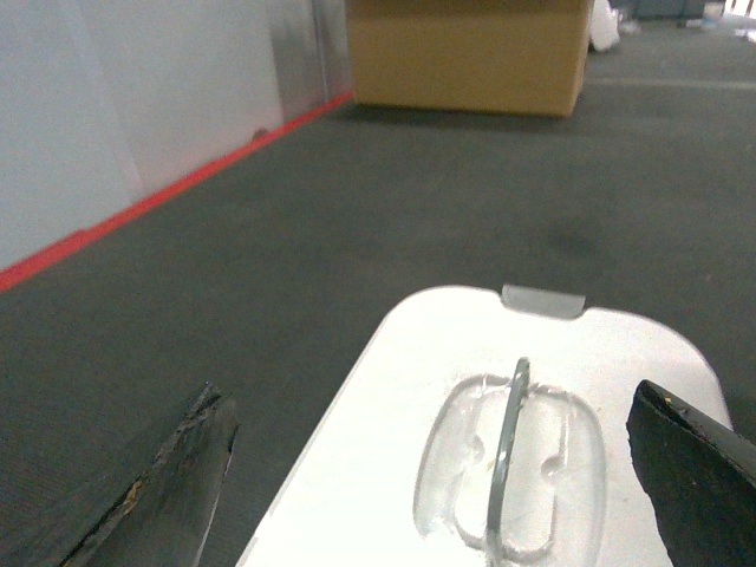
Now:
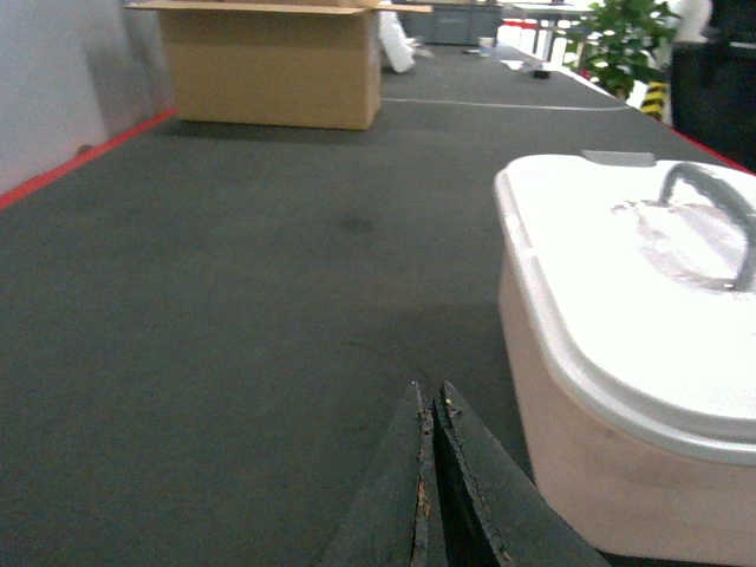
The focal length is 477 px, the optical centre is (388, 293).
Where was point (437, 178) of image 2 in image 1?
[677, 182]
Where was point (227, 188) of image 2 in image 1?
[403, 182]
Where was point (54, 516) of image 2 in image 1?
out of view
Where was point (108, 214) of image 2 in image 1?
[272, 206]
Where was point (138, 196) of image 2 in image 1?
[306, 187]
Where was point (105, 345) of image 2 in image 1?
[247, 386]
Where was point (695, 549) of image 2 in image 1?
out of view
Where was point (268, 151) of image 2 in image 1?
[450, 140]
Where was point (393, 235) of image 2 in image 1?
[627, 262]
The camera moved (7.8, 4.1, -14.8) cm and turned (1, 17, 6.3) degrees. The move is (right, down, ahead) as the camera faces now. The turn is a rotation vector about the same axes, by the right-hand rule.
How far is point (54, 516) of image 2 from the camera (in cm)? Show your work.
Match in image 1: out of view, so can't triangulate
Depth ≈ 31.2 cm
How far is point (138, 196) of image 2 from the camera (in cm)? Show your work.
Match in image 1: (306, 187)
Lens distortion: small
Without the rotation = (306, 187) rotated by (-1, -17, -6.3) degrees = (136, 204)
Disparity in y = 204 - 196 = 8 px, too small to triangulate
Depth ≈ 75.9 cm
